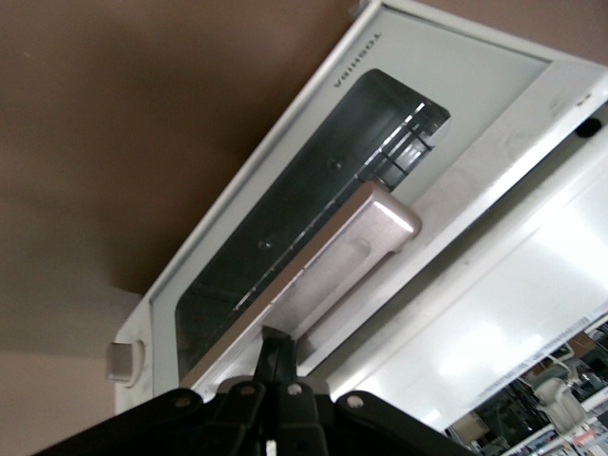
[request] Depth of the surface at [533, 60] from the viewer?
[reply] about 151 mm
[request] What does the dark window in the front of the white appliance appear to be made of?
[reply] The window appears to be made of glass or a similar transparent material.
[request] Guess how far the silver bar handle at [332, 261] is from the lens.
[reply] about 140 mm
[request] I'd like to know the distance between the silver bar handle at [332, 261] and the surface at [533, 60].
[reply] about 119 mm
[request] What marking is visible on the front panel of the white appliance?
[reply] The brand name "TOSHIBA" is printed on the panel in dark letters.
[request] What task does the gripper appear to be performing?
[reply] Grasping an appliance door's handle
